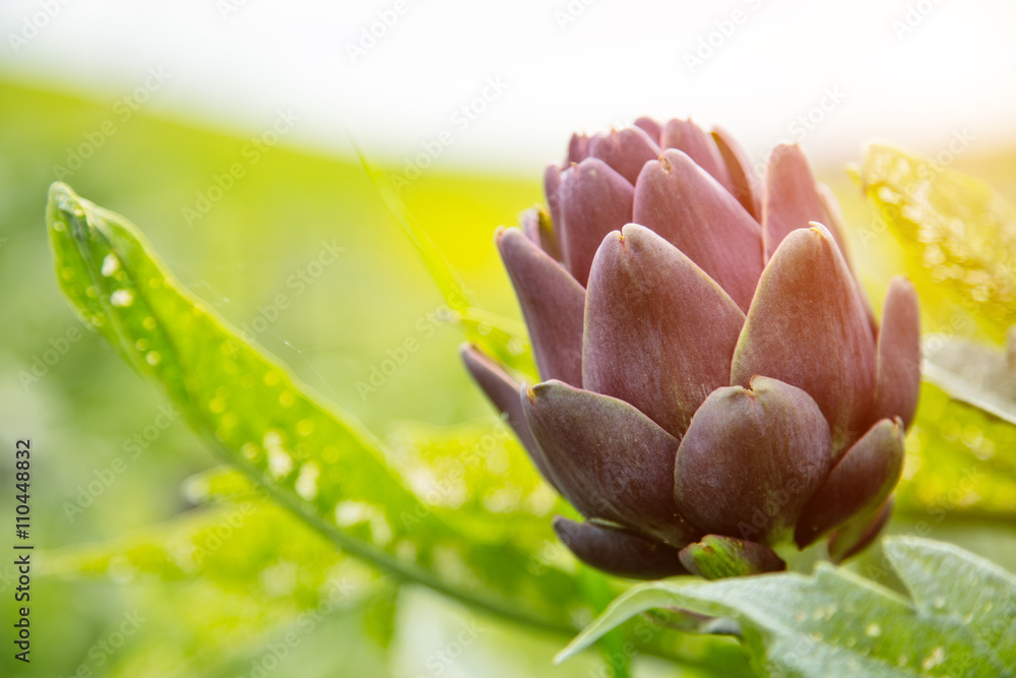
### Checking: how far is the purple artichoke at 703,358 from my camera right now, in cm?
It's roughly 20.8cm from the lens.

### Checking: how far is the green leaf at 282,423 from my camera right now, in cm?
It's roughly 27.7cm from the lens.

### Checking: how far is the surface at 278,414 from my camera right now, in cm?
It's roughly 27.5cm from the lens.

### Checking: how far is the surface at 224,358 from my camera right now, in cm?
It's roughly 26.3cm from the lens.

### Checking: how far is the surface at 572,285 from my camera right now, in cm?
It's roughly 22.5cm from the lens.

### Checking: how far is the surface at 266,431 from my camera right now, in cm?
It's roughly 27.6cm from the lens.

